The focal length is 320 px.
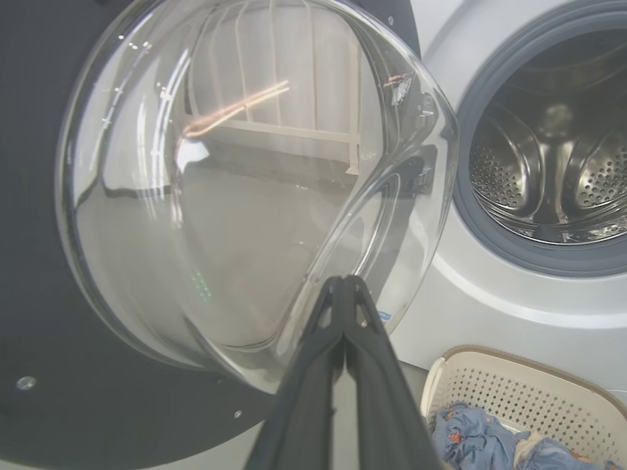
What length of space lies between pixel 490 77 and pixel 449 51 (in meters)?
0.056

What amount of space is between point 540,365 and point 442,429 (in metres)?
0.187

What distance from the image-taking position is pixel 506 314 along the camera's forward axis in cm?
46.5

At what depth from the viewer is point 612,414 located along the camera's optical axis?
408mm

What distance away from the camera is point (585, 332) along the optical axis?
418 mm

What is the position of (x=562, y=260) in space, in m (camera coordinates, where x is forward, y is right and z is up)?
(0.407, 0.341, -0.037)

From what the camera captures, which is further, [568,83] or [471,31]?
[568,83]

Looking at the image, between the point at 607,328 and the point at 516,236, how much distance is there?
0.572ft

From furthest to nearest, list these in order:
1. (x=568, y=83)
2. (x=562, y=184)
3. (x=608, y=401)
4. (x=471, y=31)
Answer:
(x=562, y=184) → (x=568, y=83) → (x=608, y=401) → (x=471, y=31)

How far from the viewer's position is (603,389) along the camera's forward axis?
42.1cm

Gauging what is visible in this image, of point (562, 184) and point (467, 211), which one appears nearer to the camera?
point (467, 211)

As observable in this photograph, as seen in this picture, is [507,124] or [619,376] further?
[507,124]

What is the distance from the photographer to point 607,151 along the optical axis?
1.762 feet

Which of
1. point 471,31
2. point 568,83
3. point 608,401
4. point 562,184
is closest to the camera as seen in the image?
point 471,31

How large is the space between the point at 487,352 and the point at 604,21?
46.6 cm

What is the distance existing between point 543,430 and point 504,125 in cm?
57.0

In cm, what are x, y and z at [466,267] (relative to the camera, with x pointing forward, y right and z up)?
(47.7, 23.6, -5.1)

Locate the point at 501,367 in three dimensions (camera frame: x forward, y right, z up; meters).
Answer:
(0.500, 0.306, -0.218)

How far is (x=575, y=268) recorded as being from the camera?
402 millimetres

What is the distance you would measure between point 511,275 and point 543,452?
0.250m

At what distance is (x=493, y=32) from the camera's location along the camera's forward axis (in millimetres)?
322

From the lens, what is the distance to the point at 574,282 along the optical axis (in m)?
0.412

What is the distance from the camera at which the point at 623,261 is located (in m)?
0.366
